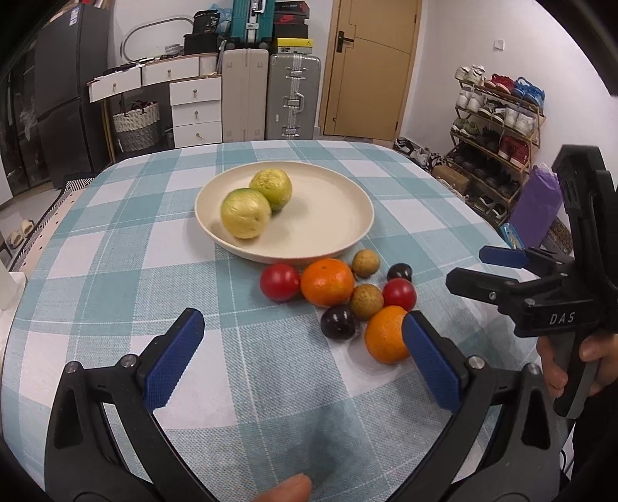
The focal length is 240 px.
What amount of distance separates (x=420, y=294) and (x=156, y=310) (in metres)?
0.264

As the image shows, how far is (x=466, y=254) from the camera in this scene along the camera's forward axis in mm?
289

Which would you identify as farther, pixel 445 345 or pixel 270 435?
pixel 270 435

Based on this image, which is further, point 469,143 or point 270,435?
point 469,143

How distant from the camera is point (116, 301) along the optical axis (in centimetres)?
17.7

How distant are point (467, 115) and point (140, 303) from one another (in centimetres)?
230.4

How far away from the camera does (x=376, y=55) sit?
176.3 cm

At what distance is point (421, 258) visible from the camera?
0.895ft

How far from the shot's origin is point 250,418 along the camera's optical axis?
0.128 metres

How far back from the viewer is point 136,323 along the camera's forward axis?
0.546ft

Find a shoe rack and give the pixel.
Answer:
(498, 116)

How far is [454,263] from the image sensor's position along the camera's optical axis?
0.892 ft

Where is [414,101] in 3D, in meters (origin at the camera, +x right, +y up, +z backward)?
(1.265, 1.591, -2.128)

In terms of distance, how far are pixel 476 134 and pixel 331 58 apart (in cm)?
146.2

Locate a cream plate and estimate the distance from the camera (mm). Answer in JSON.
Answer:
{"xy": [332, 220], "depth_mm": 302}

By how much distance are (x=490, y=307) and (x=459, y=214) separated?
22.0 cm

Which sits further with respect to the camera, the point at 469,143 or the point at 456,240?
the point at 469,143

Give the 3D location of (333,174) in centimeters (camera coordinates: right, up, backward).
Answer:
(4.8, 10.4, -35.3)

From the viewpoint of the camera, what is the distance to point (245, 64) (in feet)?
4.074
